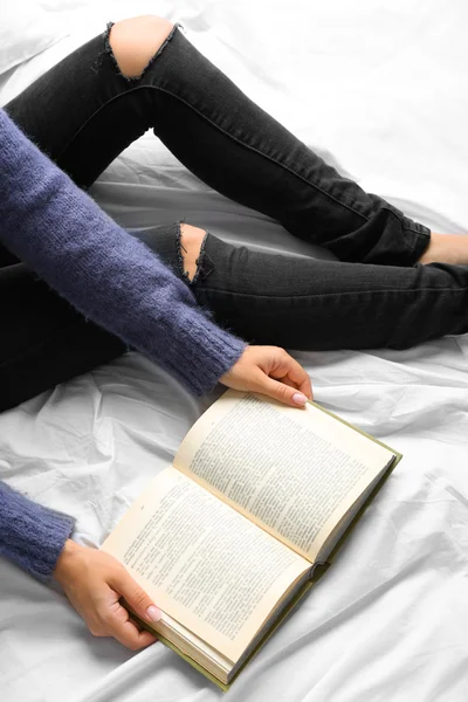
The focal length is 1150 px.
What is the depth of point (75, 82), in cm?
116.9
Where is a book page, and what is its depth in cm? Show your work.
Position in the image: (282, 466)
Endpoints: (188, 435), (362, 491)
Span in pixels = sqrt((362 - 188)^2 + (491 - 435)^2) = 183 px
True span: about 17.1 cm
Depth = focal length * true span / span in pixels = 1150 * 17.1 / 183 = 107.5 cm
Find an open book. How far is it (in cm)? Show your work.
Position in the image: (245, 523)
Endpoints: (158, 633), (329, 413)
Span in pixels = sqrt((329 - 158)^2 + (633 - 413)^2) = 279 px
True span: about 25.8 cm
Depth = focal length * true span / span in pixels = 1150 * 25.8 / 279 = 106.3 cm
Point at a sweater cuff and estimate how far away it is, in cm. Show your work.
Position in the image: (202, 352)
Endpoints: (193, 392), (210, 312)
Span in pixels = sqrt((210 - 193)^2 + (392 - 312)^2) = 82 px
True span: about 7.9 cm
Depth = focal length * true span / span in pixels = 1150 * 7.9 / 82 = 110.8 cm
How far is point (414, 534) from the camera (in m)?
1.070
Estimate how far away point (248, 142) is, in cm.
118.6
